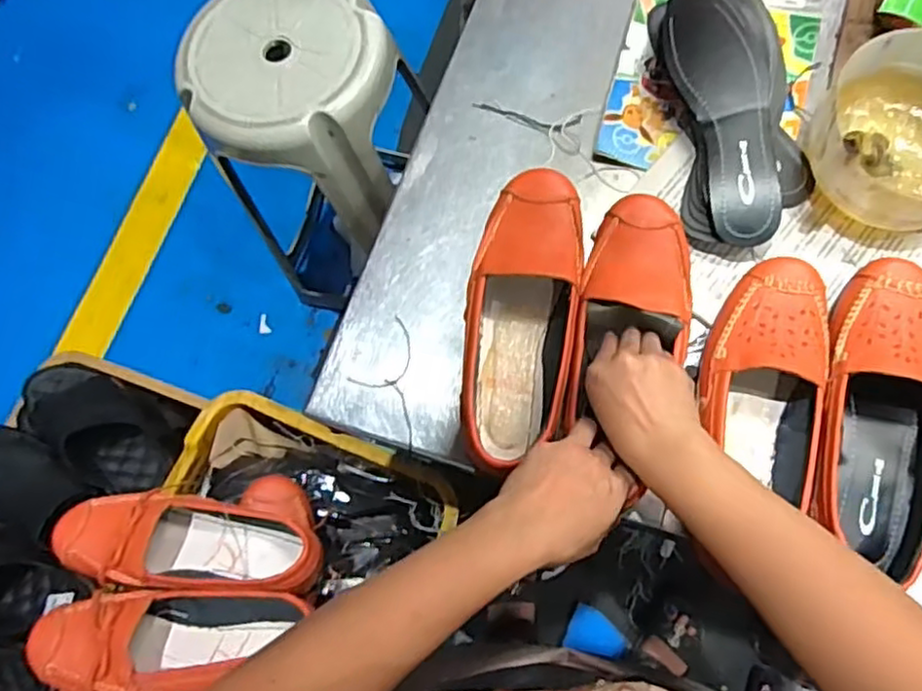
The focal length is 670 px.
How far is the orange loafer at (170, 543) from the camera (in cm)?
65.2
